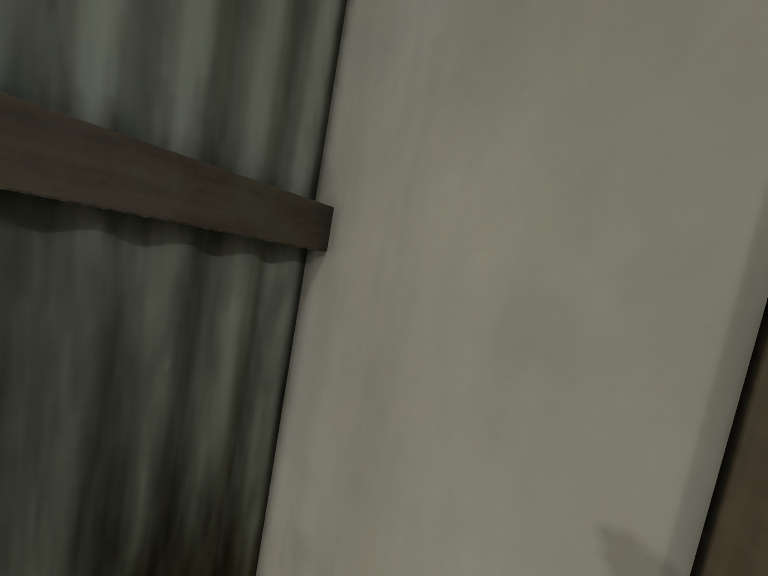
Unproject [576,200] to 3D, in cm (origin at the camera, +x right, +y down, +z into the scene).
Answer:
(14.8, -6.7, 21.5)

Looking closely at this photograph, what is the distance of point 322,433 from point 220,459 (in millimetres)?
162

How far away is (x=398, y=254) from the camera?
335 millimetres

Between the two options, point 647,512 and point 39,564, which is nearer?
point 647,512

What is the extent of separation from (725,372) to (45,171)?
1.636 feet

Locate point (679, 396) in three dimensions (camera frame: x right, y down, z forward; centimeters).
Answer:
(18.1, 6.7, 17.1)

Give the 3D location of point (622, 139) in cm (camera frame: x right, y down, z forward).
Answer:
(17.0, -10.6, 19.8)

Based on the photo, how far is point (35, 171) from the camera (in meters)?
0.225

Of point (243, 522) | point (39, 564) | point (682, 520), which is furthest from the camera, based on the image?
point (243, 522)

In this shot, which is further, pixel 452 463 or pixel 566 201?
pixel 452 463

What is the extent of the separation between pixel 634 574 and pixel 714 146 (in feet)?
0.893

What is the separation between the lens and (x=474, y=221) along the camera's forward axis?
0.889 feet

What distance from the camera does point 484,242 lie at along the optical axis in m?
0.263

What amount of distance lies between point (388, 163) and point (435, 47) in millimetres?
133

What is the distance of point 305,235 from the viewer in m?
0.404

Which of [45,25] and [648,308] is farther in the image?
[45,25]

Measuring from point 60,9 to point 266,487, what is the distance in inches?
25.91

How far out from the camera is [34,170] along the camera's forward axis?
0.224m

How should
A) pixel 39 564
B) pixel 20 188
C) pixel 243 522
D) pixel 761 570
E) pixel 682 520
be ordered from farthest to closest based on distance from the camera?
pixel 243 522 > pixel 39 564 > pixel 20 188 > pixel 682 520 > pixel 761 570

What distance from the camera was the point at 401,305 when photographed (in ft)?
1.069

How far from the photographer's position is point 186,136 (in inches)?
12.88

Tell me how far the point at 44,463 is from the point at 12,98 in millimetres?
351

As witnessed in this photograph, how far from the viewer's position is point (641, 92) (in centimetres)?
19.3
